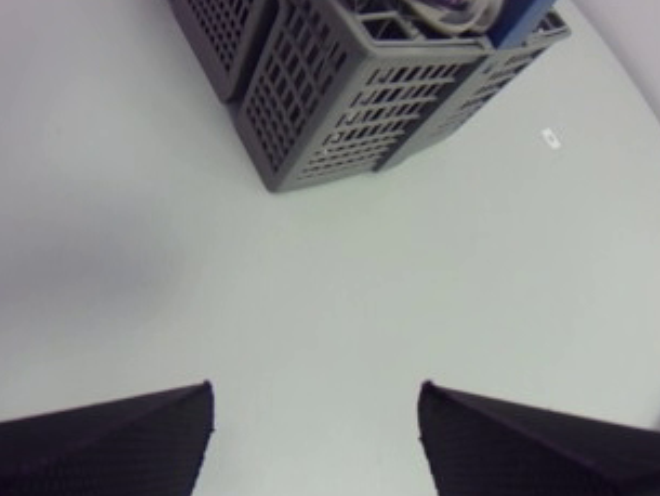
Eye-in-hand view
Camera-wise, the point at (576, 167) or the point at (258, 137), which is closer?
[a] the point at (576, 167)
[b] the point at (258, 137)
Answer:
b
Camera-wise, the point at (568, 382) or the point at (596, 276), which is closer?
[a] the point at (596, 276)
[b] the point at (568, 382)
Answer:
b
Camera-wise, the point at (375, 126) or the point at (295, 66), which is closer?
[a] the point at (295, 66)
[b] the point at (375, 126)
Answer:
a
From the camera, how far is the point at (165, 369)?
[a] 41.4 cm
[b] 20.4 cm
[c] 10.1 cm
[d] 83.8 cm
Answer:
b
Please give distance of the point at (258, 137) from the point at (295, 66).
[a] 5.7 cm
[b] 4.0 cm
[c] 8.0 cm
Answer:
a
